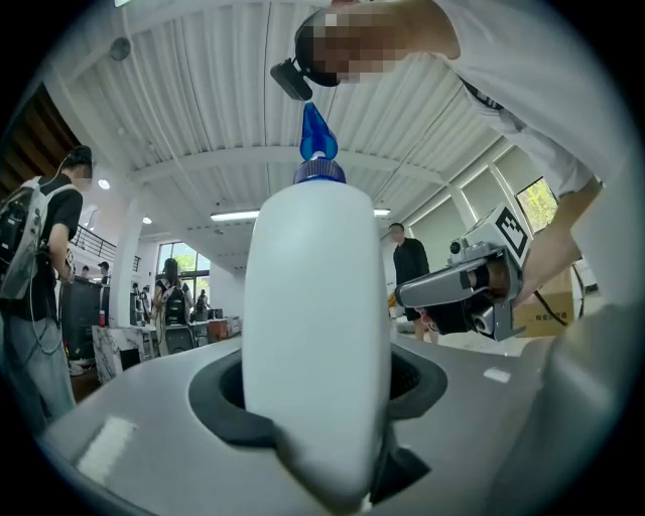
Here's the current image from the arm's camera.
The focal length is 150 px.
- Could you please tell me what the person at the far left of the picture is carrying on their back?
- It is a backpack.
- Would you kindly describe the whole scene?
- A white bottle with a pointed blue tip stands in the foreground, close to the grey and black parts of a gripper. On the right, someone in a white top reaches in, with a handheld device bearing a black-and-white square marker near their arm. Behind them is a large room with a white ridged ceiling, windows, and several people standing around.
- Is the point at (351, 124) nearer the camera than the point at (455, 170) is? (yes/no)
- yes
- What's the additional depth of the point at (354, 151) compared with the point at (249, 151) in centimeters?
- around 40 cm
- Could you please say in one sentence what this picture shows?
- A wide-angle view from a gripper shows a white bottle with a blue nozzle up close, with several people in a bright indoor space behind it.
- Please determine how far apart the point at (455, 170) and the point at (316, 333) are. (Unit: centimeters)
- around 392 cm
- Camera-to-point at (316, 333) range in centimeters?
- around 6 cm
